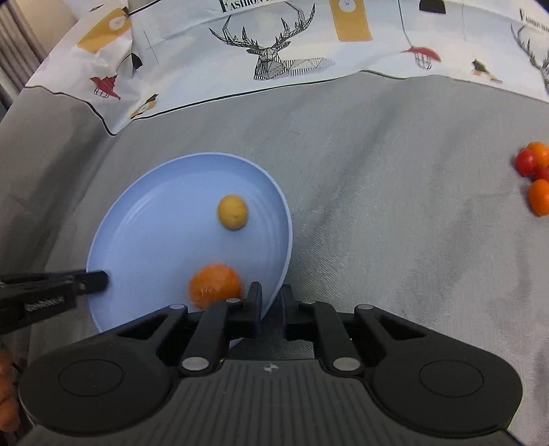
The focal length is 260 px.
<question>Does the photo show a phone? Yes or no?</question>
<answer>No.</answer>
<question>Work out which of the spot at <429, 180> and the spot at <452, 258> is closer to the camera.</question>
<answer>The spot at <452, 258>.</answer>
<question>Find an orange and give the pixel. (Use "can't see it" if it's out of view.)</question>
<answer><214, 286></answer>
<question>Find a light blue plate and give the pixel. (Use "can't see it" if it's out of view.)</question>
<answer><151, 220></answer>
